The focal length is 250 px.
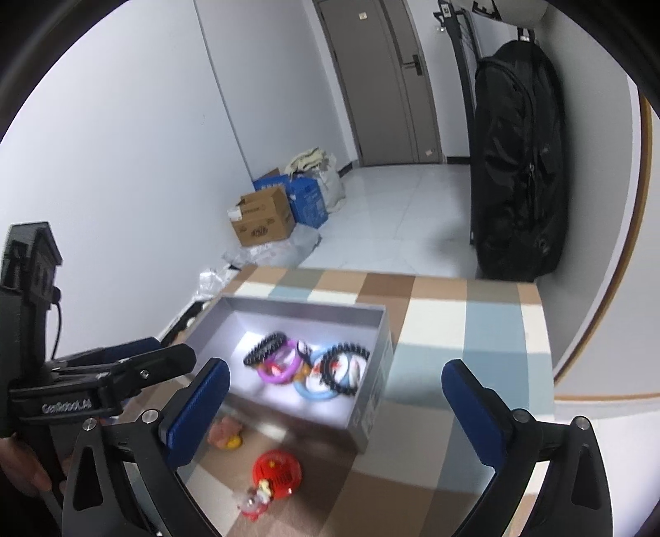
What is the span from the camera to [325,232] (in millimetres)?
1391

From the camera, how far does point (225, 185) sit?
1118 mm

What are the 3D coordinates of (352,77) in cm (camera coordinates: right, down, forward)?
(13.6, -192.1, 175.7)

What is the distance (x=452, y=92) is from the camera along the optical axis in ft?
4.972

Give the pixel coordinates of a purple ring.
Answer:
(274, 374)

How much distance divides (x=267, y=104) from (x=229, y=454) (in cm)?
172.3

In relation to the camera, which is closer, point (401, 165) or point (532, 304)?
point (532, 304)

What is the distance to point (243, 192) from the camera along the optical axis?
122.9cm

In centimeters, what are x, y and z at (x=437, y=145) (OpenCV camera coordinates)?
(90.7, -127.8, 192.3)

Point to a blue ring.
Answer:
(314, 396)

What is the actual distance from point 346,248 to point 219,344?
100.8 centimetres

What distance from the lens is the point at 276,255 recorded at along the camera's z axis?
1087mm

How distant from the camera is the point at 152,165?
0.752 meters

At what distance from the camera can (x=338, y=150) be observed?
212.8 cm

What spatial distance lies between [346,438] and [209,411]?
89 millimetres

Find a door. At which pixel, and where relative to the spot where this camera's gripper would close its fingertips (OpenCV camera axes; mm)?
(384, 83), offset (416, -1843, 1570)

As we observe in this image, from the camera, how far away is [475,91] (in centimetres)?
31.9

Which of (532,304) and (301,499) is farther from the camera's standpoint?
(532,304)

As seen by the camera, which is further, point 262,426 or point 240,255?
point 240,255

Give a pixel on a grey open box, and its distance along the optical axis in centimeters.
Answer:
(373, 407), 16.7 centimeters

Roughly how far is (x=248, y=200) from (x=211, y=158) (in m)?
0.299

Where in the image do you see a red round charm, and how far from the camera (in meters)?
(276, 471), 0.151 meters
